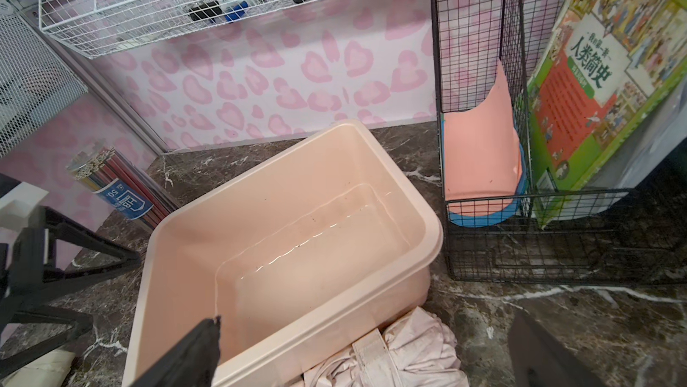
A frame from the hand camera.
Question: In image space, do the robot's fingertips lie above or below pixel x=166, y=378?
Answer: above

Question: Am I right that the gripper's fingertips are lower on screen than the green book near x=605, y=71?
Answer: yes

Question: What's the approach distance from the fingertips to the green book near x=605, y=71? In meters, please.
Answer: roughly 0.225 meters

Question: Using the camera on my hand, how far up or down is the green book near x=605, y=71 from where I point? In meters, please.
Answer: up 0.047 meters

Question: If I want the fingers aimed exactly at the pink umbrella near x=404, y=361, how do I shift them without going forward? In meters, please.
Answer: right 0.045 meters, down 0.175 meters

